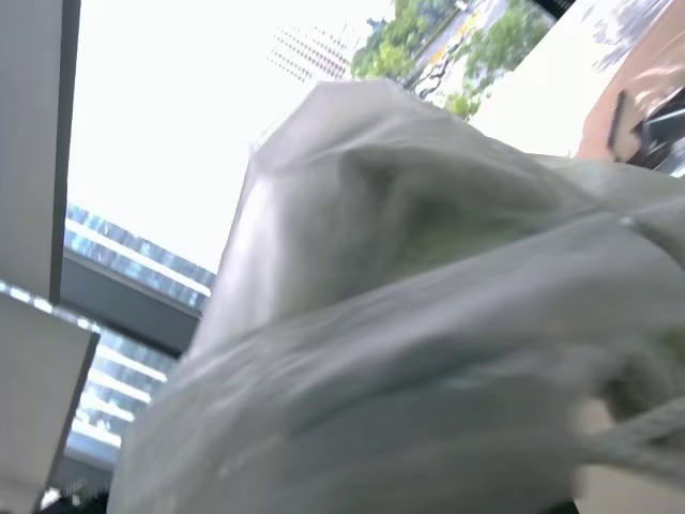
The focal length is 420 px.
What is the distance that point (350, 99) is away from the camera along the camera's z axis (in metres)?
0.152

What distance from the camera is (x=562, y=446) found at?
8.1 centimetres

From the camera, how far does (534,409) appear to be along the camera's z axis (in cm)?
8.1

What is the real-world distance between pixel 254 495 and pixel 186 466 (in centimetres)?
1.9

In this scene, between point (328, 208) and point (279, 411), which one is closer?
point (279, 411)

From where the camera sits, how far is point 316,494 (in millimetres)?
77

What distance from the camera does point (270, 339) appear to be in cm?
10.2

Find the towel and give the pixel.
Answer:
(439, 229)

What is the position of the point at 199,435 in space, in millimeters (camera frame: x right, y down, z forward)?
(-30, 39, 91)

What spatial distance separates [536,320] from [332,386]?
0.045m

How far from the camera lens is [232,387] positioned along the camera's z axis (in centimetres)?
9.5

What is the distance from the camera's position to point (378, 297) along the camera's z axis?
9.7 centimetres

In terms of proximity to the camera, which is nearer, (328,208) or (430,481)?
(430,481)

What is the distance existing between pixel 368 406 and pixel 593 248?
2.67 inches

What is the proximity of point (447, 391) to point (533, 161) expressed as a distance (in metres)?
0.082

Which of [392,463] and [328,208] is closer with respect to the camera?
[392,463]

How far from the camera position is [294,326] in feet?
0.336

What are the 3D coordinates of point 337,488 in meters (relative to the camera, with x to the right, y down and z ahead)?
(0.000, 0.042, 0.077)
